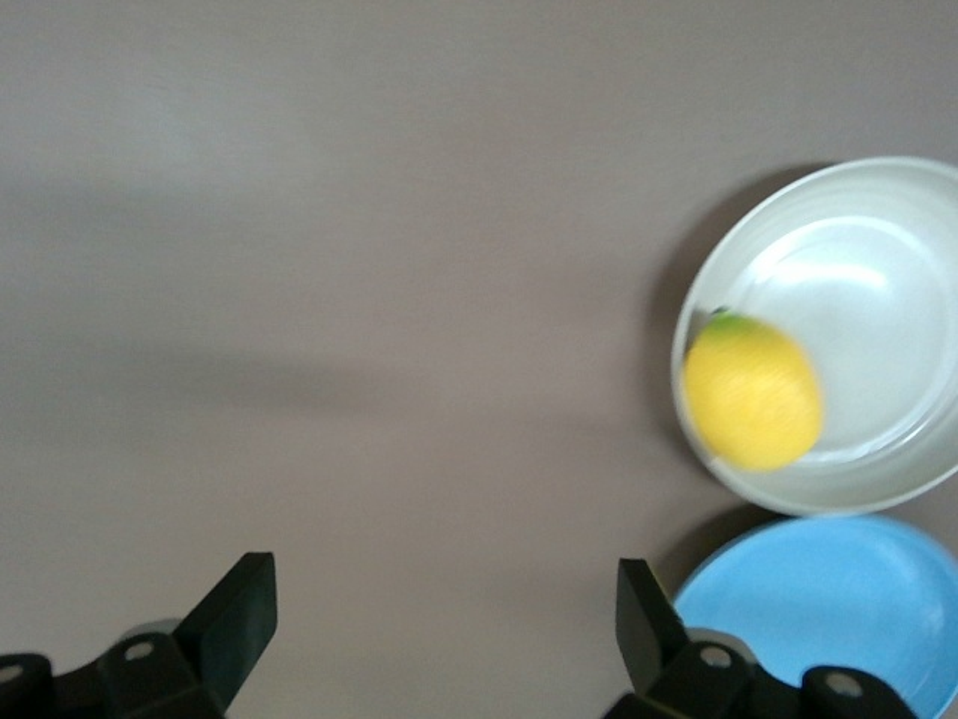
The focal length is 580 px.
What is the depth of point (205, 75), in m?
0.297
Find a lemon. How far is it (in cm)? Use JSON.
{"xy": [753, 394], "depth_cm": 28.0}
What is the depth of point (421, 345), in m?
0.333
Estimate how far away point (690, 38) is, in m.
0.293
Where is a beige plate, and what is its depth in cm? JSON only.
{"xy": [876, 255], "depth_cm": 31.3}
